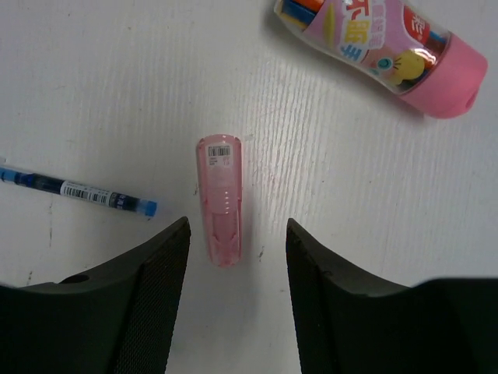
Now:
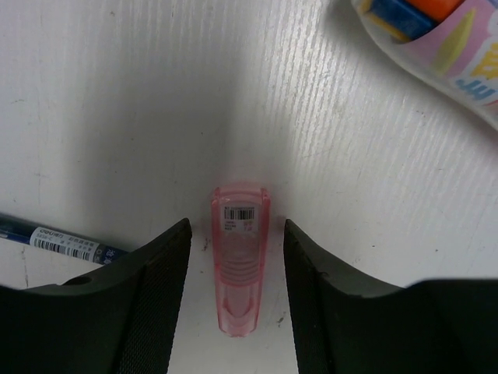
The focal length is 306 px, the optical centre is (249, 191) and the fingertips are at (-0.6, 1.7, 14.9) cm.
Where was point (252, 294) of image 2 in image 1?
[234, 219]
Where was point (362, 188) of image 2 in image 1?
[306, 136]
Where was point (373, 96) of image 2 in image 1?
[302, 72]
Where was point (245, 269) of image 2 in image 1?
[227, 197]
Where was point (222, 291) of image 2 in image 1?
[211, 219]
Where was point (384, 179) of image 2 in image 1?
[321, 129]
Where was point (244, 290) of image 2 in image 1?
[228, 215]
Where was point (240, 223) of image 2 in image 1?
[220, 158]
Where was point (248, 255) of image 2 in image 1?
[228, 186]
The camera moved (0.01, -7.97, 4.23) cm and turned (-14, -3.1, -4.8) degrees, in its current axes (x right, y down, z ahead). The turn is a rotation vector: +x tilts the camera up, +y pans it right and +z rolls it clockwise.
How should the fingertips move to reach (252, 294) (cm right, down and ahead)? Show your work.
Match in image 1: (234, 219)
Lens distortion: small
With the camera's turn undone = (234, 219) rotated by (14, 3.1, 4.8) degrees = (251, 143)
Shift in y = 143 - 294 = -151 px
Pixels from centre = 143 - 191 = -48 px
Depth = (focal length * move down - pixels from centre * move ahead) / shift = (306 * (-7.97) - (-48) * 4.23) / (-151) = (-2438.82 - (-203.04)) / (-151) = -2235.78 / (-151) = 14.8 cm
Right of the camera = (x - centre x) * depth / focal length = (252 - 249) * 14.8 / 306 = 0.1 cm
Down from the camera = (y - centre y) * depth / focal length = (294 - 191) * 14.8 / 306 = 5.0 cm
Offset = (right, down, depth) - fingertips = (0.1, 5.0, 14.8) - (-0.6, 1.7, 14.9) = (0.7, 3.3, -0.1) cm
Between the fingers? no
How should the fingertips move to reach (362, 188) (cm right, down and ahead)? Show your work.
Match in image 1: (306, 136)
Lens distortion: small
With the camera's turn undone = (306, 136) rotated by (14, 3.1, 4.8) degrees = (337, 59)
Shift in y = 59 - 188 = -129 px
Pixels from centre = 59 - 191 = -132 px
Depth = (focal length * move down - pixels from centre * move ahead) / shift = (306 * (-7.97) - (-132) * 4.23) / (-129) = (-2438.82 - (-558.36)) / (-129) = -1880.46 / (-129) = 14.6 cm
Right of the camera = (x - centre x) * depth / focal length = (362 - 249) * 14.6 / 306 = 5.4 cm
Down from the camera = (y - centre y) * depth / focal length = (188 - 191) * 14.6 / 306 = -0.1 cm
Offset = (right, down, depth) - fingertips = (5.4, -0.1, 14.6) - (-0.6, 1.7, 14.9) = (6.0, -1.8, -0.3) cm
Between the fingers? no
